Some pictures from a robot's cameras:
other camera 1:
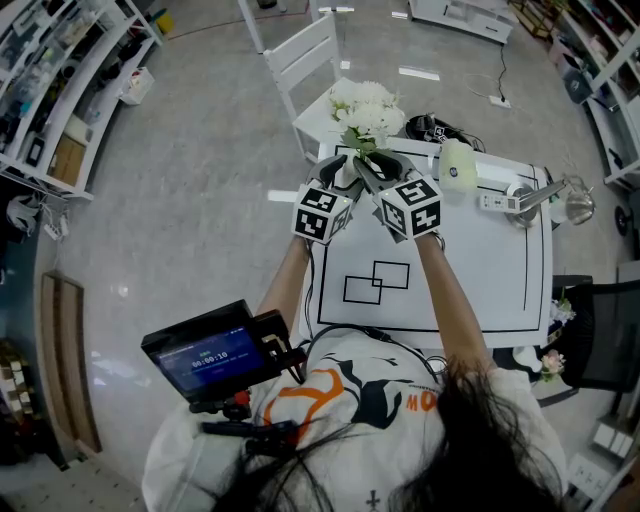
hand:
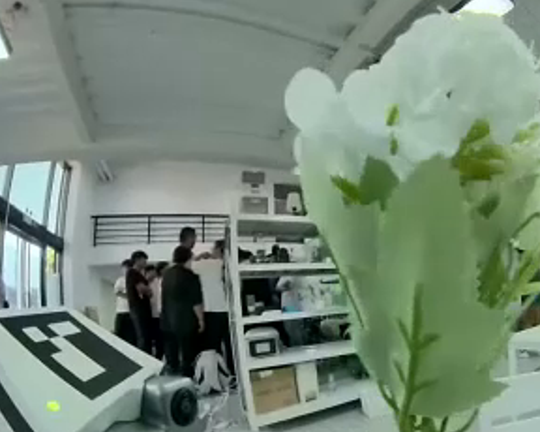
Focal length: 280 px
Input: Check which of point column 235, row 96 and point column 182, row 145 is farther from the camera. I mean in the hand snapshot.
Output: point column 182, row 145
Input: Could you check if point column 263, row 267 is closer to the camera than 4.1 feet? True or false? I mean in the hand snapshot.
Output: false
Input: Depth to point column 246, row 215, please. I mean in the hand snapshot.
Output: 8.3 feet
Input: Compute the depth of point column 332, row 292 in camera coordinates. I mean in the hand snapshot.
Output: 7.7 feet
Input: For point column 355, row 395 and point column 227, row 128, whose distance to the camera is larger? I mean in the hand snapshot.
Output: point column 227, row 128
